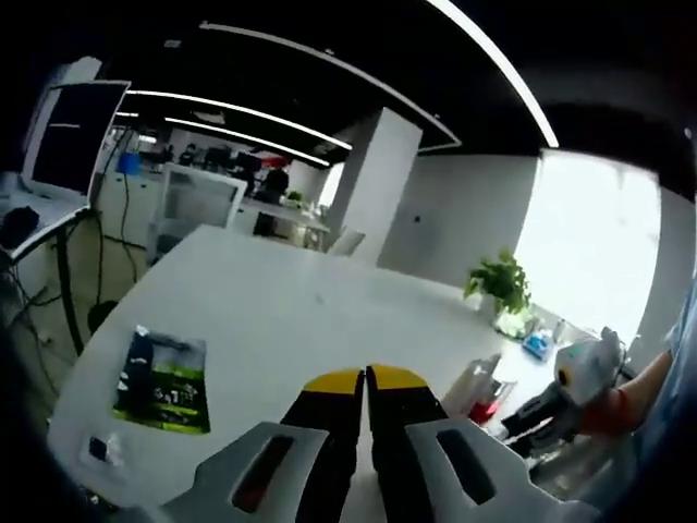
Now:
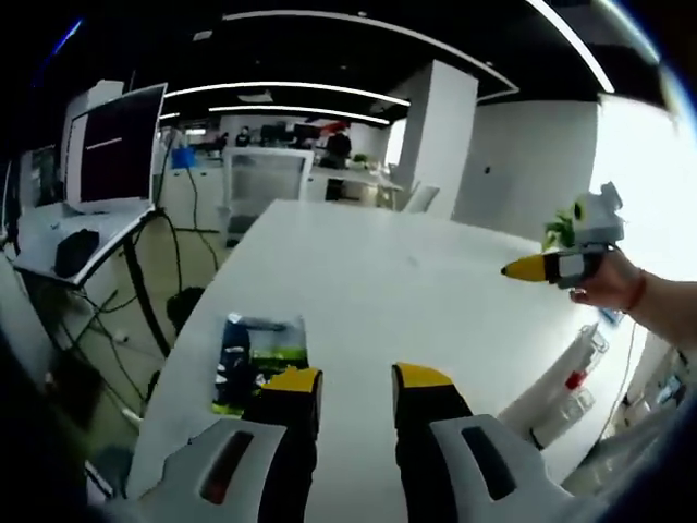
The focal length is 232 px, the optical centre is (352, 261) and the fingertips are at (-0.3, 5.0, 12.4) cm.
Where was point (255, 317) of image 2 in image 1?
[161, 333]
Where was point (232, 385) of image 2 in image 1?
[132, 393]
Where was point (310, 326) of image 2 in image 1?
[211, 349]
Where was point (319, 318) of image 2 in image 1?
[221, 343]
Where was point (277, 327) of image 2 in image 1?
[180, 346]
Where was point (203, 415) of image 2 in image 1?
[105, 418]
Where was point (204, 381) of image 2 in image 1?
[107, 387]
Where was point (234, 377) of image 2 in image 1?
[135, 386]
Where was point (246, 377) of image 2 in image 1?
[146, 388]
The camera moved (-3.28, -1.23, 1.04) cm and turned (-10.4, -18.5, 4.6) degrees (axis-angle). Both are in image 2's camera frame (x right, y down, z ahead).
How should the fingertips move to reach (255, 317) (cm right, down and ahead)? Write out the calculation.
Match in image 1: (161, 333)
Lens distortion: too large to triangulate
Estimated depth ≈ 32.0 cm
Right of the camera ≈ -14.7 cm
Down from the camera ≈ 8.5 cm
From the fingertips = (right, down, depth) − fingertips = (-14.7, 8.5, 32.0) − (-0.3, 5.0, 12.4) = (-14.4, 3.5, 19.6) cm
If I closed now, would that point be between the fingertips? no
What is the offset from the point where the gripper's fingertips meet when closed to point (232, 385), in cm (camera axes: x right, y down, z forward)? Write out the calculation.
Match in image 1: (132, 393)
Lens distortion: too large to triangulate
Estimated depth ≈ 20.9 cm
Right of the camera ≈ -13.6 cm
Down from the camera ≈ 14.1 cm
From the fingertips = (right, down, depth) − fingertips = (-13.6, 14.1, 20.9) − (-0.3, 5.0, 12.4) = (-13.3, 9.1, 8.5) cm
If I closed now, would that point be between the fingertips? no
